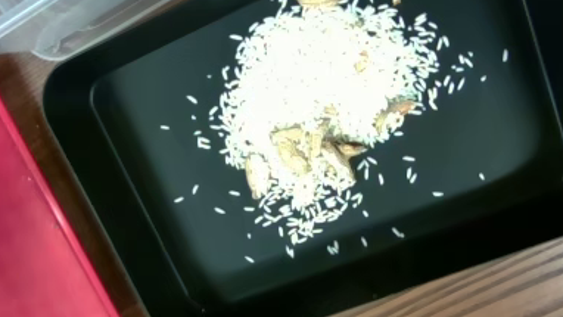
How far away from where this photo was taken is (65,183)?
0.983 feet

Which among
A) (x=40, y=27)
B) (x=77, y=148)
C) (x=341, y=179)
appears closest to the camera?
(x=40, y=27)

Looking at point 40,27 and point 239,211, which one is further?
point 239,211

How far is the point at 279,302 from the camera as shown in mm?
303

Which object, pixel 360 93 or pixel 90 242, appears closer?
pixel 360 93

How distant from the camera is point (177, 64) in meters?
0.280

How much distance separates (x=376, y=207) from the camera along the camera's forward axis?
11.57 inches

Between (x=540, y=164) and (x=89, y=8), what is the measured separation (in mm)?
268

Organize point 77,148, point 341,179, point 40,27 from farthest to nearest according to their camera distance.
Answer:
point 341,179 → point 77,148 → point 40,27

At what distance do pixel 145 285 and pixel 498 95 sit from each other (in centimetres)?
23.2

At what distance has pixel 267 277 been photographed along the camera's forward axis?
0.307 metres

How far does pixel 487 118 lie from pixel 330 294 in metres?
0.137

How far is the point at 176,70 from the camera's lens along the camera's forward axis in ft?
0.922

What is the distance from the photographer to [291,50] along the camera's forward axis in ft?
0.896

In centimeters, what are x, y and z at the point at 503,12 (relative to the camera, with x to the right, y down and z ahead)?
(11.9, -7.8, 26.9)

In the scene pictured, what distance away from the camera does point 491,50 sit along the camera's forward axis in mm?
273

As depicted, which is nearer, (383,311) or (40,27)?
(40,27)

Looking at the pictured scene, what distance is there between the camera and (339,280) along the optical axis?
298 millimetres

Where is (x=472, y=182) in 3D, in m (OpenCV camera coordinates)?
(0.112, 0.014, 0.289)

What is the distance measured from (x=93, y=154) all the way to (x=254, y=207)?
10.2 cm

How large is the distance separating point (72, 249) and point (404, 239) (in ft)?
0.707

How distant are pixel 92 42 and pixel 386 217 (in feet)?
0.667

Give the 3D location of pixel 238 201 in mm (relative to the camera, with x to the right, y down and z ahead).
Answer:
(-27, 27, 296)
